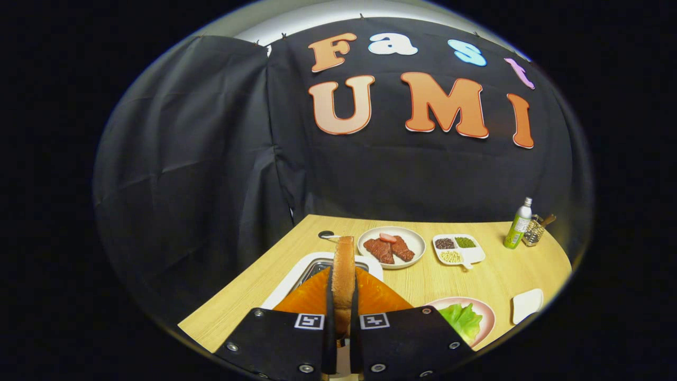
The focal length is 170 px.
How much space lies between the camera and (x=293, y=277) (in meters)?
0.204

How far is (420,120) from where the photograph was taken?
0.593m

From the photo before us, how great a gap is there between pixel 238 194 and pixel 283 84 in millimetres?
739

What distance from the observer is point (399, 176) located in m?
0.733

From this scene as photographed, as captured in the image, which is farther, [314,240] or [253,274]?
[314,240]

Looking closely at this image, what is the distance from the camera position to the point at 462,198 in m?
0.645

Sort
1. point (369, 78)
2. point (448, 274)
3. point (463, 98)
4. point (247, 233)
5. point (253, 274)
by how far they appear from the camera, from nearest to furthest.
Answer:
point (448, 274)
point (253, 274)
point (463, 98)
point (369, 78)
point (247, 233)

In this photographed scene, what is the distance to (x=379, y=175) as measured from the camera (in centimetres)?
77.2

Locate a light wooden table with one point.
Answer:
[486,280]

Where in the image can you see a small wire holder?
(533,232)

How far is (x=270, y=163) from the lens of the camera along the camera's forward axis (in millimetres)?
847

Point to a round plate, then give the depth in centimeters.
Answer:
(414,244), 50.5 centimeters

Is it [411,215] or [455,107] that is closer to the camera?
[455,107]

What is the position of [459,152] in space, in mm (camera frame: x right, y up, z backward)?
(485, 214, -582)

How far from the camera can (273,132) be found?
83.0 cm

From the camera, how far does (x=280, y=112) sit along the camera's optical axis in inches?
31.45

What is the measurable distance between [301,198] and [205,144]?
648 millimetres

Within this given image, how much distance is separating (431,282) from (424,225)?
331 millimetres

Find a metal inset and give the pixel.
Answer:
(309,269)

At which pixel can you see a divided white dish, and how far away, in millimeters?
(472, 255), 387 millimeters

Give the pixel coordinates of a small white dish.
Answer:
[527, 306]

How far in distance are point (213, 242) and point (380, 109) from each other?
103.0cm

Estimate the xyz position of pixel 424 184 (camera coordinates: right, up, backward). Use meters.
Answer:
(0.359, 0.063, -0.699)
